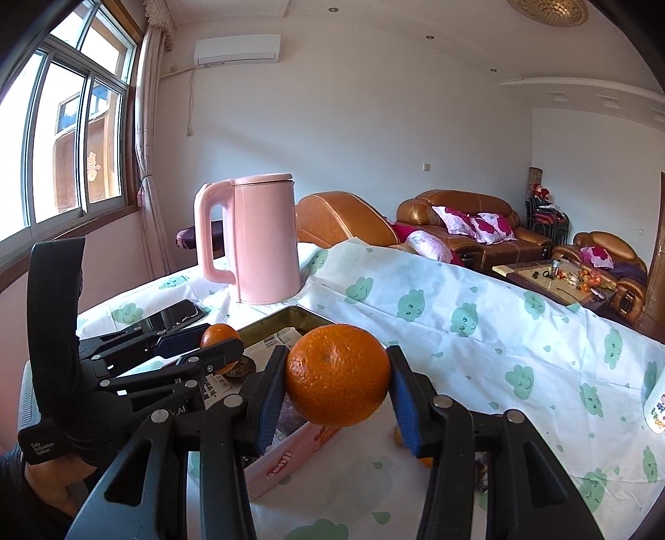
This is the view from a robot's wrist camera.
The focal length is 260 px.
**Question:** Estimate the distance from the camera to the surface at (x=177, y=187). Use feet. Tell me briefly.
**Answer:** Somewhere near 6.2 feet.

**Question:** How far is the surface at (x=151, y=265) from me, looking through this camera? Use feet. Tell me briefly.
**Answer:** About 5.6 feet from the camera.

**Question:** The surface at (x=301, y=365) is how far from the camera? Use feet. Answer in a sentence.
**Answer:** The surface at (x=301, y=365) sits about 0.3 feet away.

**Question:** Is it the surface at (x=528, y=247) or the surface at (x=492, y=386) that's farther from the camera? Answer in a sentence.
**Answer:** The surface at (x=528, y=247), it's more distant.

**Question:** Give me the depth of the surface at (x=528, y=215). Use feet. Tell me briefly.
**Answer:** Close to 10.0 feet.

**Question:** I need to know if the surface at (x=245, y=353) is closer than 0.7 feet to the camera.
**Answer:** no

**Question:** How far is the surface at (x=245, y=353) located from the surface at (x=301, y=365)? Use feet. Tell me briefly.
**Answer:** Just about 0.7 feet.

